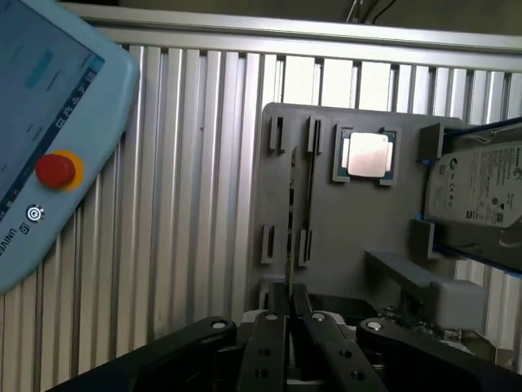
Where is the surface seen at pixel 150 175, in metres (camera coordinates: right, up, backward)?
(-0.114, 0.026, -0.333)

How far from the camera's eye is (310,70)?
33.1 centimetres

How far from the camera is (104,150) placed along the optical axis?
0.970ft

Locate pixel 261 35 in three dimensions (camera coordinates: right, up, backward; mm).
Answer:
(1, 170, -331)

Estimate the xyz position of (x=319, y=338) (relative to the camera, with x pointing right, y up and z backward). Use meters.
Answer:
(0.017, -0.040, -0.093)

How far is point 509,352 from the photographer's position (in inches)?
8.48

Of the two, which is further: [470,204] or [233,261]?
[233,261]

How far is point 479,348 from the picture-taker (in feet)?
0.76

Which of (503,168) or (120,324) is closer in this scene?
(503,168)

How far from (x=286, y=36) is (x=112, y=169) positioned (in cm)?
22.8

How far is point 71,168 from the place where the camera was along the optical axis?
285 mm

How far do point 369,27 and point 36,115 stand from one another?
0.34 m

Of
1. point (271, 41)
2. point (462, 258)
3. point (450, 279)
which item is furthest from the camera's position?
point (271, 41)

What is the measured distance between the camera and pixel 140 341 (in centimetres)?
33.8

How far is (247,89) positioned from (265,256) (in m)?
0.17

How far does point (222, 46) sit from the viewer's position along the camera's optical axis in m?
0.33

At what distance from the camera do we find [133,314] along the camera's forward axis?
0.34m

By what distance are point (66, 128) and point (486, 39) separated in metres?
0.43

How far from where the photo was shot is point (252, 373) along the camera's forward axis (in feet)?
0.25

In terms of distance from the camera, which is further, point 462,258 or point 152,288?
point 152,288

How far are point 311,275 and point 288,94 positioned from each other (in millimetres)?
188

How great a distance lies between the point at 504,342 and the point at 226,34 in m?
0.45

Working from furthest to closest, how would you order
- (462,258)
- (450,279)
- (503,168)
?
(462,258)
(503,168)
(450,279)
